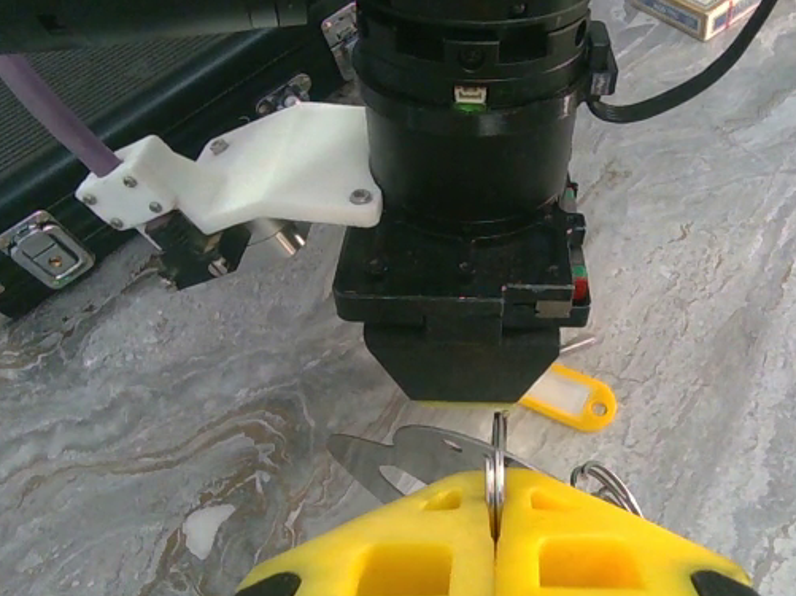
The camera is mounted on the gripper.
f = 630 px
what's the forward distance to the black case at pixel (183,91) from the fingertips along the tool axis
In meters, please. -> 0.255 m
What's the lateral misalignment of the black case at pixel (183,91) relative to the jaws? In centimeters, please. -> left: 15.7 cm
